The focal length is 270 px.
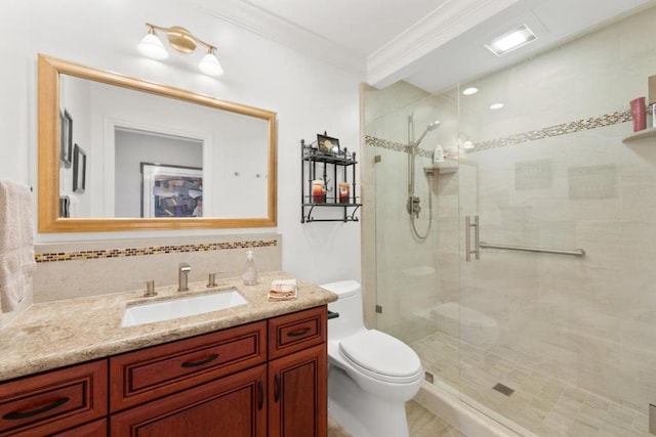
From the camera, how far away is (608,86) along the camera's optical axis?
178 centimetres

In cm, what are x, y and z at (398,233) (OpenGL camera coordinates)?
(62, -13, -240)

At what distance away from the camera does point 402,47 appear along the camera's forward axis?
1.94 metres

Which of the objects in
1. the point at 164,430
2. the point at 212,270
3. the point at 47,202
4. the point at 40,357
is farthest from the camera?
the point at 212,270

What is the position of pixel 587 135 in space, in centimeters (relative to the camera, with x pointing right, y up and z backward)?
(177, 56, -187)

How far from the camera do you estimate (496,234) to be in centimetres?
235

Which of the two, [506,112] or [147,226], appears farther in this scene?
[506,112]

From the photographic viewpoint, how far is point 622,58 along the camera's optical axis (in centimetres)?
172

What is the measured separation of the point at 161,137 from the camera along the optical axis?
4.59 ft

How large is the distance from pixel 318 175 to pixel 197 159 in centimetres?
79

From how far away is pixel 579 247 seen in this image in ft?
6.32

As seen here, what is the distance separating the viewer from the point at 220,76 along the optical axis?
62.0 inches

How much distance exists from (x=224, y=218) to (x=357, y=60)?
1582 mm

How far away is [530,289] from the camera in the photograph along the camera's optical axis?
2166 mm

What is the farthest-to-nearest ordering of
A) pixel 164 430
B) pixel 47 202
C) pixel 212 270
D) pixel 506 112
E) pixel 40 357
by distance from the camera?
pixel 506 112 > pixel 212 270 > pixel 47 202 > pixel 164 430 > pixel 40 357

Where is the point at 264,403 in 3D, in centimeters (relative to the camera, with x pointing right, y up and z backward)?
(-24, -72, -106)

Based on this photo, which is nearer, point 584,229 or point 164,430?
point 164,430

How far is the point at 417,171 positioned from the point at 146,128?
81.1 inches

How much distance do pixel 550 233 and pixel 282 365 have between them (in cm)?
216

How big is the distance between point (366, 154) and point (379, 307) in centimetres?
128

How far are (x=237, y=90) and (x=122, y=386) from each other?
150 centimetres

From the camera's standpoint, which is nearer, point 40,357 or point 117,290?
point 40,357

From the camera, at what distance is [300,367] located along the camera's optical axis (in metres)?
1.15
